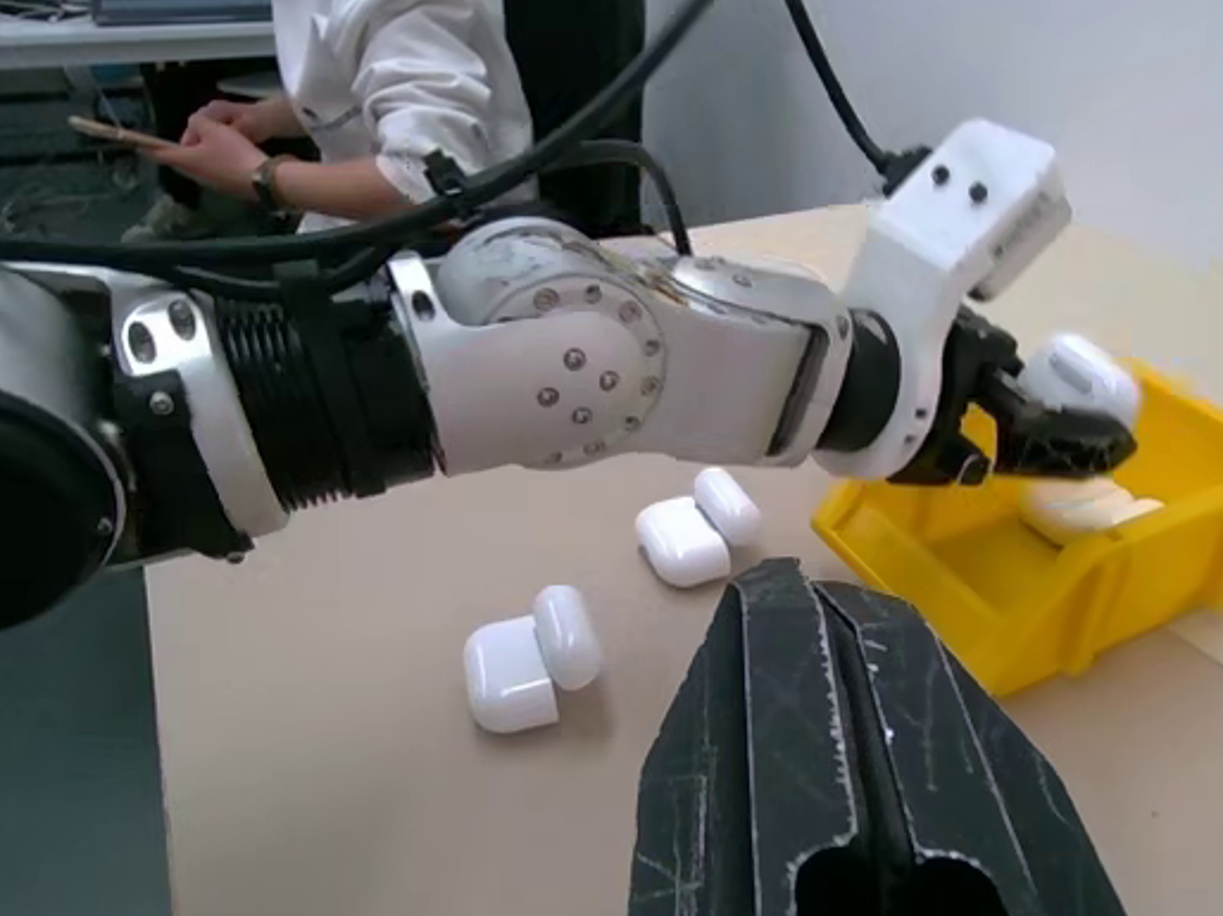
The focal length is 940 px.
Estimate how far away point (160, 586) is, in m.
0.39
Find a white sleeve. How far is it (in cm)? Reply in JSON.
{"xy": [400, 34], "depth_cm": 94.6}
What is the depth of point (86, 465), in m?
0.20
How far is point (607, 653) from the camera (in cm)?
37.3
